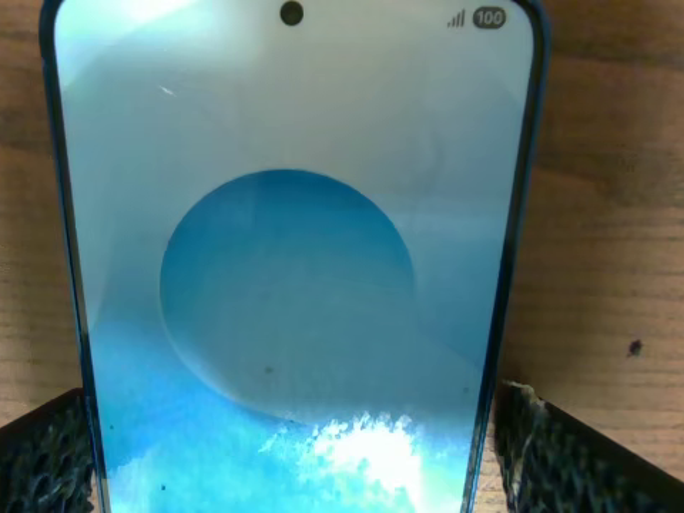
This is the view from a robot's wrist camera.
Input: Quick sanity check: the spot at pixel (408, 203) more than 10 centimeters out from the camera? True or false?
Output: False
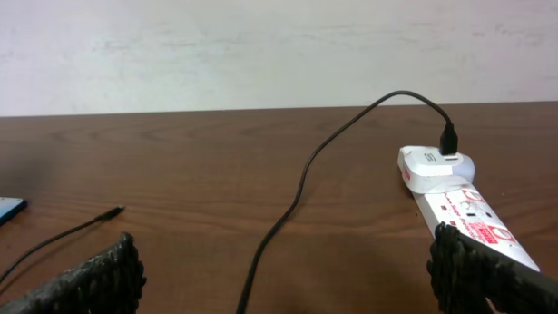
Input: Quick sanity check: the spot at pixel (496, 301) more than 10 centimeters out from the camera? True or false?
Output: False
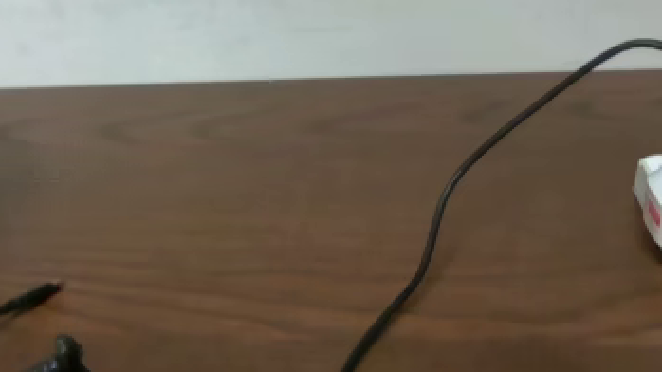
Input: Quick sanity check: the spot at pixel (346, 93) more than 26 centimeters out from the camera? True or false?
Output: True
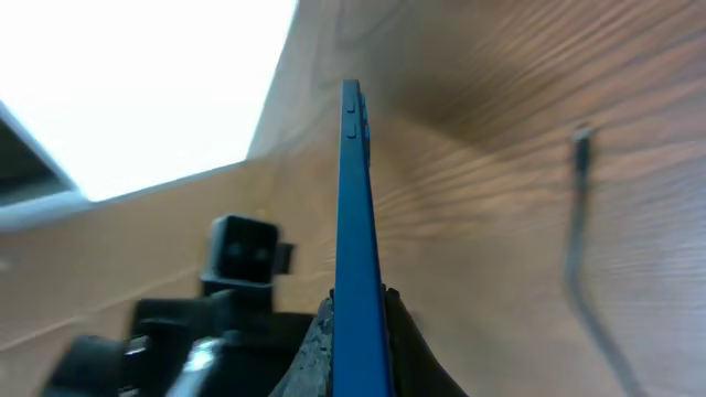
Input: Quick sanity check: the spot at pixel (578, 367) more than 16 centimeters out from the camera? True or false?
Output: True
